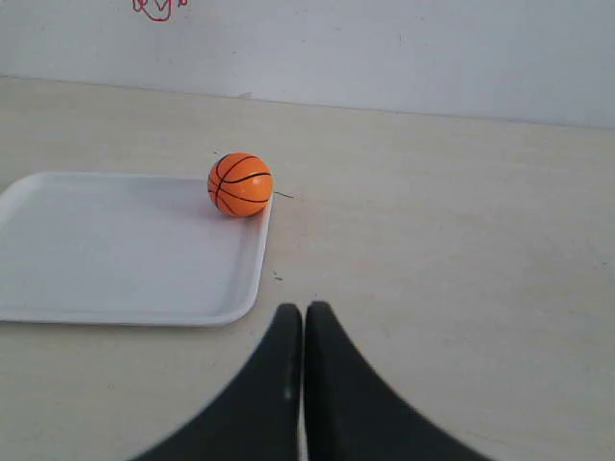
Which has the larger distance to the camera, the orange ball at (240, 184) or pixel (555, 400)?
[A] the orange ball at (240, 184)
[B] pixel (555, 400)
A

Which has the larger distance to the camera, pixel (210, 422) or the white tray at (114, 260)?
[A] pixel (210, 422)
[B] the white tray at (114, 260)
B

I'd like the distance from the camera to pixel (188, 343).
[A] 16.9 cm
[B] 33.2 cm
B

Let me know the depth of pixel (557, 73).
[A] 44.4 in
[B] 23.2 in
B

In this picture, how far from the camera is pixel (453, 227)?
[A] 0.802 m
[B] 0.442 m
B

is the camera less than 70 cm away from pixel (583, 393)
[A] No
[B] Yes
B

